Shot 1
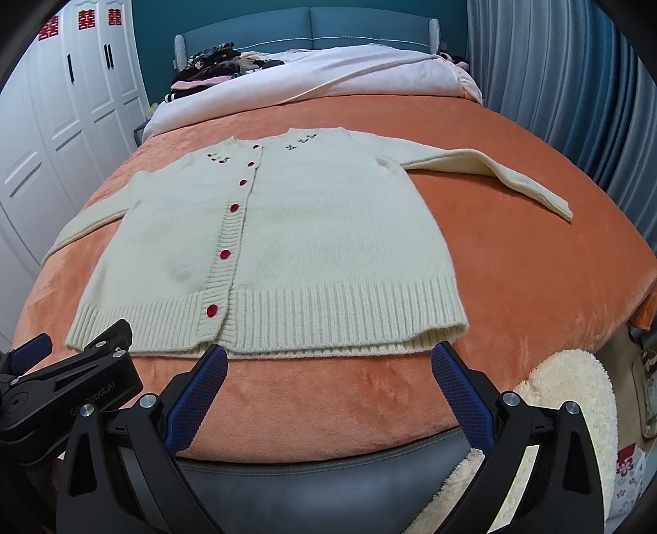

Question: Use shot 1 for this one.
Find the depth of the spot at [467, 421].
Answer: Approximately 0.07 meters

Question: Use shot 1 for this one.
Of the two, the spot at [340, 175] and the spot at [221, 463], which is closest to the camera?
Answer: The spot at [221, 463]

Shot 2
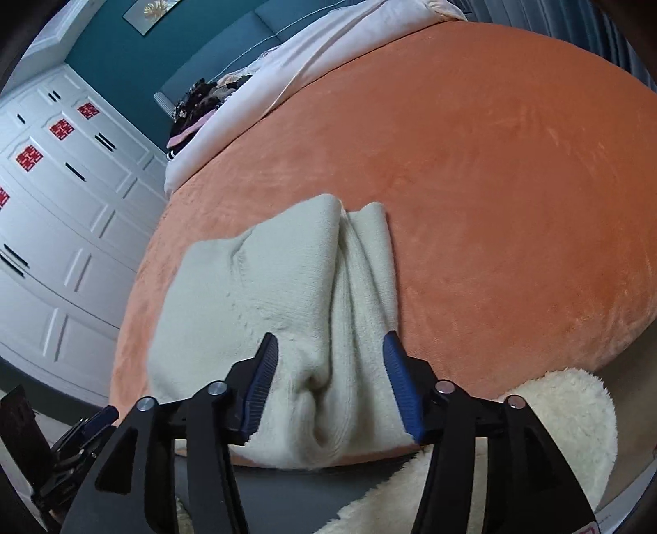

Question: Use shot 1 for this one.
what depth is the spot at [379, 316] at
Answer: Approximately 0.21 meters

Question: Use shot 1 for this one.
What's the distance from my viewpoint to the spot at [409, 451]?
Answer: Approximately 0.16 meters

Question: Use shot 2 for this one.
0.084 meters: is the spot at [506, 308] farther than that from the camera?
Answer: Yes

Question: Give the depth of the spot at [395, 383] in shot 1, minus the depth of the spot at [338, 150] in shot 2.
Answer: -0.19 meters

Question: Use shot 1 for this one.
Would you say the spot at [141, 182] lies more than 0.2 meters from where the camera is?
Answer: Yes

